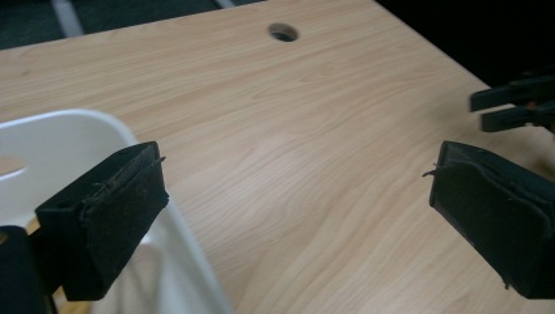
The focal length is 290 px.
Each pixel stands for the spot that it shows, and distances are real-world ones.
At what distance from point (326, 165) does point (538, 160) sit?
31.6cm

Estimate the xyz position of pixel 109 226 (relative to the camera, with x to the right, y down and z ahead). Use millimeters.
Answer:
(-38, 16, 63)

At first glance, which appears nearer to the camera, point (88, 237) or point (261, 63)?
point (88, 237)

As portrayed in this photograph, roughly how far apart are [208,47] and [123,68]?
0.11 metres

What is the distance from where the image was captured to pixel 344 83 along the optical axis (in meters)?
0.40

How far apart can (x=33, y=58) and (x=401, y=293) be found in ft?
1.46

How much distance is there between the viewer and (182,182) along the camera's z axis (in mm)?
265

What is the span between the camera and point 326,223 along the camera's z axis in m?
0.27

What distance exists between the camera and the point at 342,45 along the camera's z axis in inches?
17.80

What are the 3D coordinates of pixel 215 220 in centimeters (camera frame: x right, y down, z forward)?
(-5.5, 5.6, 25.2)

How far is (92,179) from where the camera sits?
67 mm

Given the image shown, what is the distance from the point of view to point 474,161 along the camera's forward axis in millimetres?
72

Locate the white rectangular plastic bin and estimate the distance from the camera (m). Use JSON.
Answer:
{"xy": [59, 140], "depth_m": 0.184}

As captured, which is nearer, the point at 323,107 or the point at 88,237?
the point at 88,237

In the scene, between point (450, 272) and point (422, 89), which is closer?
point (450, 272)

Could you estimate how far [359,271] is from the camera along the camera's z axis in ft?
0.83

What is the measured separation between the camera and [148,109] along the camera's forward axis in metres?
0.30

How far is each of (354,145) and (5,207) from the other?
31.7 cm
